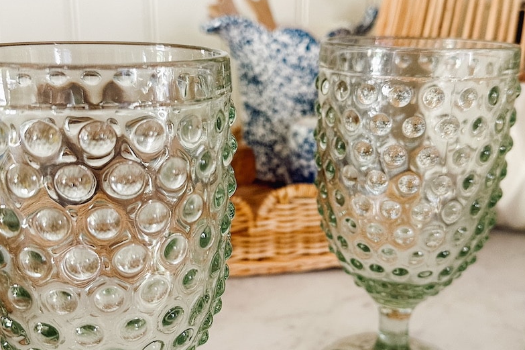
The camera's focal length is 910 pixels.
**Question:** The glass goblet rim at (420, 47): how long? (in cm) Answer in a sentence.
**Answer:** Tip to tip, the glass goblet rim at (420, 47) measures about 8.1 centimeters.

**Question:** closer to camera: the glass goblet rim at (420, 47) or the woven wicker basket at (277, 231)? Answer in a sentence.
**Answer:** The nearer to the camera, of the glass goblet rim at (420, 47) and the woven wicker basket at (277, 231), is the glass goblet rim.

